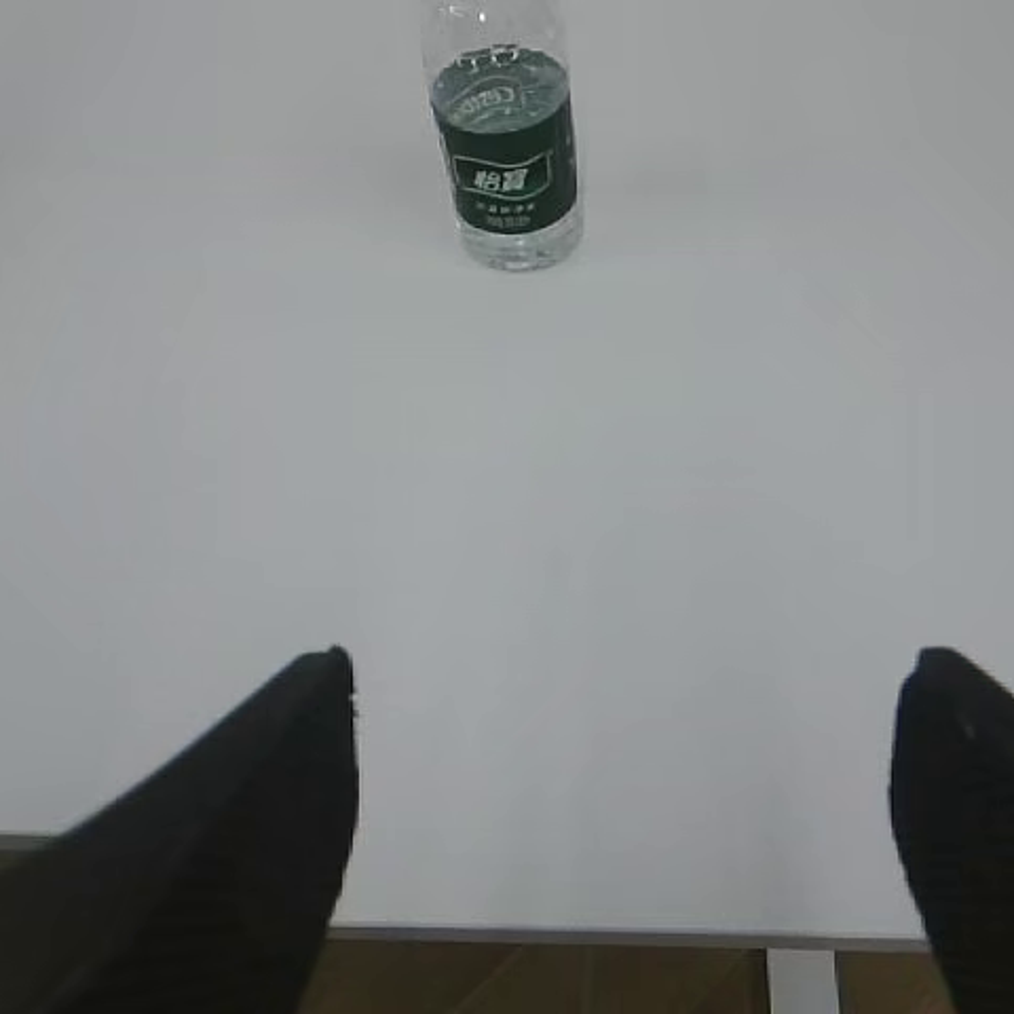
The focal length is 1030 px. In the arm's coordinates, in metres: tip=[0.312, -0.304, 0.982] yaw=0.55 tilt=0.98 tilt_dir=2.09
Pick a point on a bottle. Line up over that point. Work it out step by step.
Bottle: at (493, 53)
Where the gripper would land: (572, 949)
Offset right in the picture ≈ -0.036 m
Offset up in the picture ≈ 0.313 m
Picture right, in the arm's axes = (cos(yaw), sin(yaw)) = (cos(0.55), sin(0.55)) = (0.853, 0.523)
Picture up, in the arm's axes = (-sin(yaw), cos(yaw)) = (-0.523, 0.853)
Move = offset right × picture right + offset up × picture up = -0.036 × (0.853, 0.523) + 0.313 × (-0.523, 0.853) = (-0.194, 0.248) m
New position = tip + move = (0.312, -0.304) + (-0.194, 0.248) = (0.118, -0.056) m
Distance to move = √((-0.194)² + 0.248²) = 0.315 m
Lined up already (within 0.02 m)? 0.315 ≥ 0.02, so no
